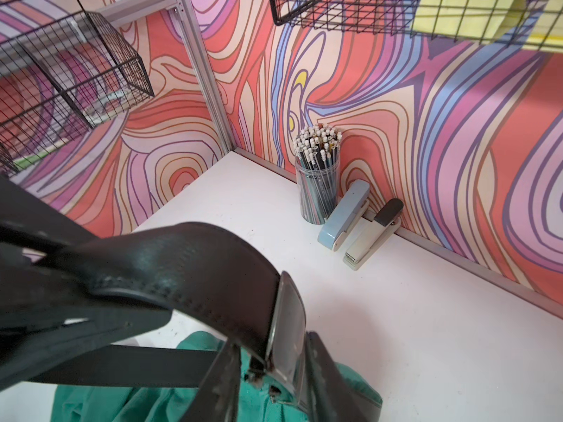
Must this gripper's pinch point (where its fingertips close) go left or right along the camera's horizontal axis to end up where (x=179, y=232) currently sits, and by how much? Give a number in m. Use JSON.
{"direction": "left", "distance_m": 0.040}

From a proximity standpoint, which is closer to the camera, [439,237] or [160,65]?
[439,237]

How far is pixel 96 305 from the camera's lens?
83 millimetres

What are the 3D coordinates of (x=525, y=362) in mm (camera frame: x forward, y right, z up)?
(343, 344, -198)

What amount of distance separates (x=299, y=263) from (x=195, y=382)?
1.091 feet

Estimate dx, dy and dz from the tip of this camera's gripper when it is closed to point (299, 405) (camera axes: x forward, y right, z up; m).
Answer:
(0.013, 0.010, -0.032)

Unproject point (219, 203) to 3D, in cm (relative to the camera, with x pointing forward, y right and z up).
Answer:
(62.4, -16.5, 2.0)

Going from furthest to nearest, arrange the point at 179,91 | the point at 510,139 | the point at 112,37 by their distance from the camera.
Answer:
the point at 179,91, the point at 112,37, the point at 510,139

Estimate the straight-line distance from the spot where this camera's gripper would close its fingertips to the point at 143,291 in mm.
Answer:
54

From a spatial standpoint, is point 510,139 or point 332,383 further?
point 510,139

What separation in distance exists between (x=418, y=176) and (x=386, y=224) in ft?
0.320

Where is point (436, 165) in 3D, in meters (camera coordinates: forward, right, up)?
(0.405, 0.261, 0.072)

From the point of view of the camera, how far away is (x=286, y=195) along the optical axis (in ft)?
1.988

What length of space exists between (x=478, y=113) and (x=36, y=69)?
0.709 metres

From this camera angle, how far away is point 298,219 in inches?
21.77

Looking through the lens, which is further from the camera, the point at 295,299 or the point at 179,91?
the point at 179,91

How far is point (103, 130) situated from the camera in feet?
1.725

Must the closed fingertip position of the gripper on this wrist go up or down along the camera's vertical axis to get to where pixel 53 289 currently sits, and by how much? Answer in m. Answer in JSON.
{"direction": "up", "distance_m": 0.027}

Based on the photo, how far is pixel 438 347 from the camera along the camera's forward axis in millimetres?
367

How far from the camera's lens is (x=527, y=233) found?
1.221 feet

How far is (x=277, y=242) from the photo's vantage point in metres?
0.523

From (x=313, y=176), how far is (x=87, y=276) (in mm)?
386

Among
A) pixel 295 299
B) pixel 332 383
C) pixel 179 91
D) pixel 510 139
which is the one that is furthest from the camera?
pixel 179 91

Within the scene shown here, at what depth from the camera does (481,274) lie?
43.4cm

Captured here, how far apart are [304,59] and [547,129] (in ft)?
1.174

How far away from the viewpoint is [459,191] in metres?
0.404

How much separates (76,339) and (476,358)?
0.476m
